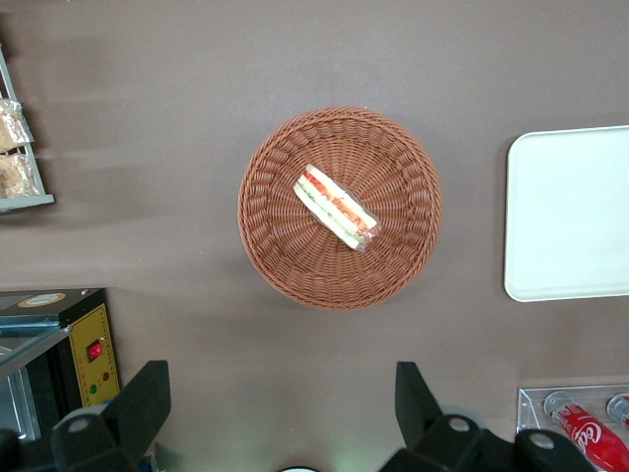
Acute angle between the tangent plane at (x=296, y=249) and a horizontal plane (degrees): 4
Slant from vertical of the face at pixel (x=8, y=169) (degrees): 74
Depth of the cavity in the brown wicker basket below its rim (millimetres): 46
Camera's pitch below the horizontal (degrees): 79
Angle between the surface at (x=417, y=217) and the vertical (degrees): 31
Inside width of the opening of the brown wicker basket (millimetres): 272
